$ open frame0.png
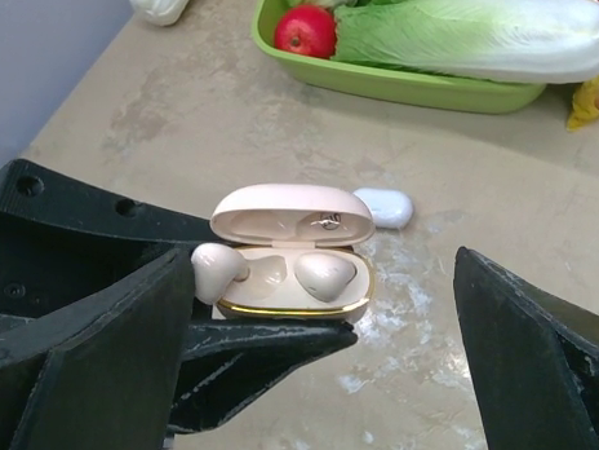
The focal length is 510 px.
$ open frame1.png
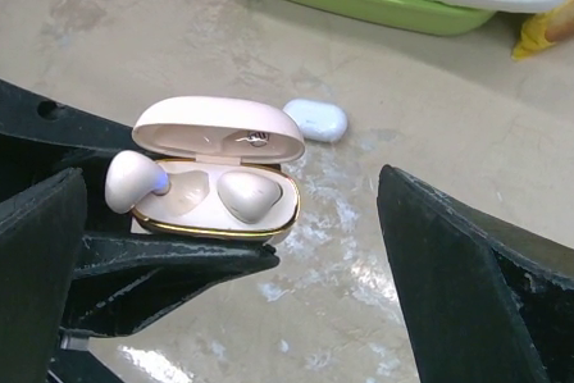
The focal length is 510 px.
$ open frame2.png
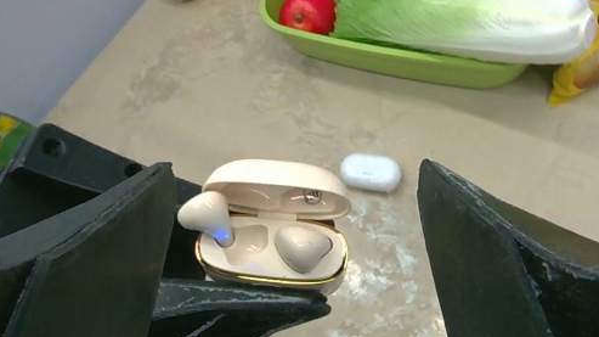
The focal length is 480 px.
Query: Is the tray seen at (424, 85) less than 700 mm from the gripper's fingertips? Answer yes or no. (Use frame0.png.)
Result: yes
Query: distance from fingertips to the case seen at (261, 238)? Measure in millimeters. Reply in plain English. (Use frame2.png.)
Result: 34 mm from the fingertips.
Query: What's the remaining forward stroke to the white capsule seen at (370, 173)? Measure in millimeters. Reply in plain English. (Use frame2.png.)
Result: Around 199 mm forward.
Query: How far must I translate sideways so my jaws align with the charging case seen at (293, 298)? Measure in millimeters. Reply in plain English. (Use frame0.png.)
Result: 10 mm left or so.
